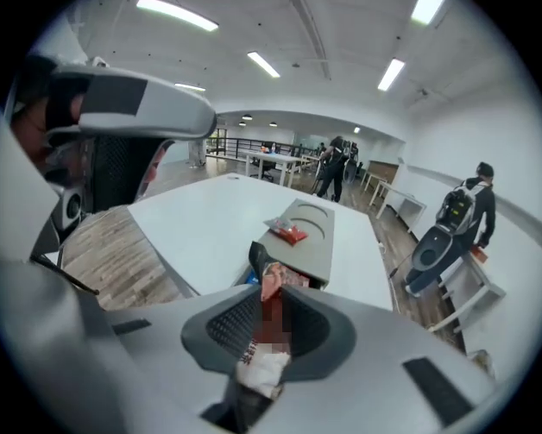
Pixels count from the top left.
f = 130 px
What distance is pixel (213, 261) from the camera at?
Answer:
0.224 metres
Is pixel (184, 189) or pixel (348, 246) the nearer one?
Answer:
pixel (348, 246)
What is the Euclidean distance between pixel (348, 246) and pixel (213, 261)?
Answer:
0.331 metres
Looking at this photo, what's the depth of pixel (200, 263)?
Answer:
0.214 metres
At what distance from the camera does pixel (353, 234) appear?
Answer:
0.372 metres
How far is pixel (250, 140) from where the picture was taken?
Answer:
5.020 metres
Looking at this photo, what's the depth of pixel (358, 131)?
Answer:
4.069 metres
